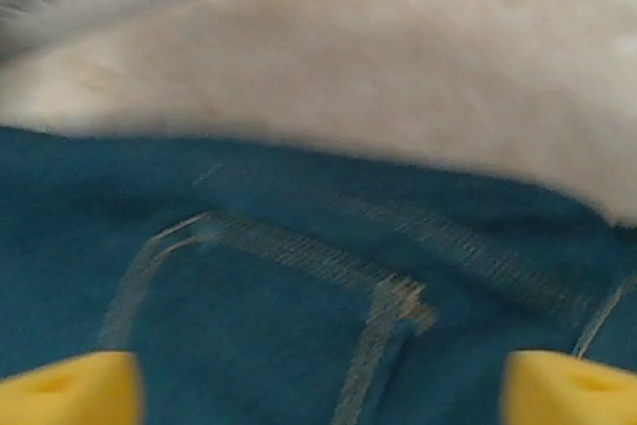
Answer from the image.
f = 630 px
### What's the depth of the fabric at (320, 308) in this frame, in cm? Round it.
30

